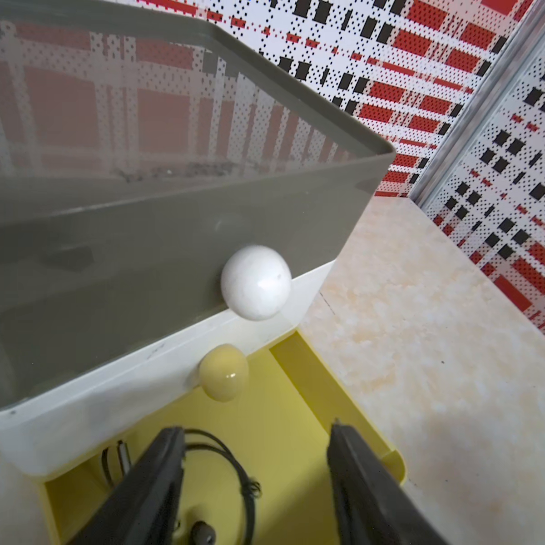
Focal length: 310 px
Q: Sighting down the gripper, is the white knob within 0.01m of that line? (yes/no)
A: no
Q: In the direction the gripper is pointing, how far off is the white knob, in metres? Number only.
A: 0.038
